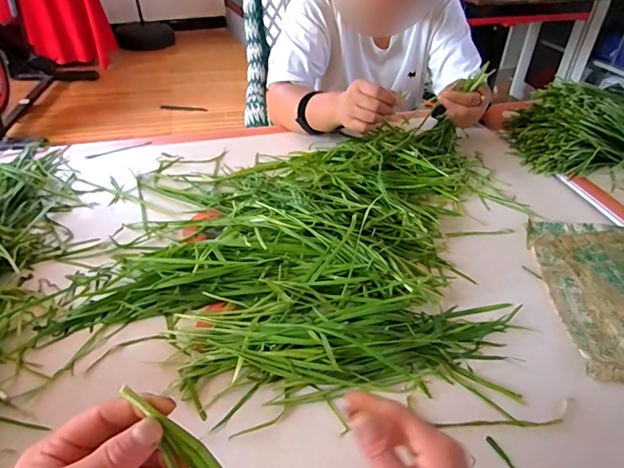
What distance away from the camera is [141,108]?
8.594ft

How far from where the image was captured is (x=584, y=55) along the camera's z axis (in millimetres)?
2211

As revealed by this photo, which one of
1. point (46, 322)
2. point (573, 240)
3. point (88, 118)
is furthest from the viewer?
point (88, 118)

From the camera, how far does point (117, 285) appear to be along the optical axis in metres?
0.536

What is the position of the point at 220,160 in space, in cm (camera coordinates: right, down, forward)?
(-16.0, -13.0, 78.1)

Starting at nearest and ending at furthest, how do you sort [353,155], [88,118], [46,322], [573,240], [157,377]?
[157,377] < [46,322] < [573,240] < [353,155] < [88,118]

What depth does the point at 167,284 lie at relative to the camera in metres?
0.523

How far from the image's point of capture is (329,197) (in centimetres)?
62.1

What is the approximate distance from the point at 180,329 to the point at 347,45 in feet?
2.375

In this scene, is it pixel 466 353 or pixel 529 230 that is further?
pixel 529 230

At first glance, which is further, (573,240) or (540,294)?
(573,240)

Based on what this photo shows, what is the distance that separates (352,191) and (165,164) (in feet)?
1.098

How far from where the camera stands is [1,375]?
45.4 centimetres

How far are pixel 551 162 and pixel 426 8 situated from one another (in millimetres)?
392

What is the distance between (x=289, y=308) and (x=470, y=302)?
0.728ft

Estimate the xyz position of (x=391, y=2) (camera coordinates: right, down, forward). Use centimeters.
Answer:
(15.8, -45.8, 84.8)

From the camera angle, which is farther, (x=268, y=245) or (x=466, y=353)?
(x=268, y=245)

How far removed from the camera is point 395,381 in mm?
444

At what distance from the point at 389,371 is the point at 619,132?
0.628 metres

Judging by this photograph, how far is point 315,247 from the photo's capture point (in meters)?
0.550

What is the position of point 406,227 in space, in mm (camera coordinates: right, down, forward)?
(131, -8, 593)

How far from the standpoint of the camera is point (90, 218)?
0.648 m

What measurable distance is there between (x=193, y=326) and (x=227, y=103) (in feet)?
7.678
